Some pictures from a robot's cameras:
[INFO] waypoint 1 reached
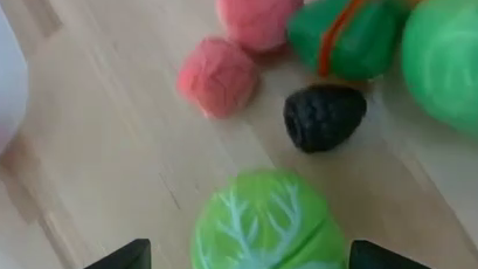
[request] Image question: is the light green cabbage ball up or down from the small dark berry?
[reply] down
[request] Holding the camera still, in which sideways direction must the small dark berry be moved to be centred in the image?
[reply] left
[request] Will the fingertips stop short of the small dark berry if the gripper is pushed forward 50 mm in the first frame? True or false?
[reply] false
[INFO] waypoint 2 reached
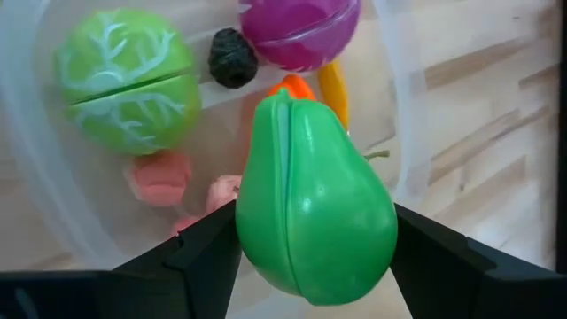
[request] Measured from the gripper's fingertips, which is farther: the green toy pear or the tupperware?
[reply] the tupperware
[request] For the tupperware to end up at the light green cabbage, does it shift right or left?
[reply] right
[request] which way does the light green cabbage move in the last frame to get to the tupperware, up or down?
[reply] down
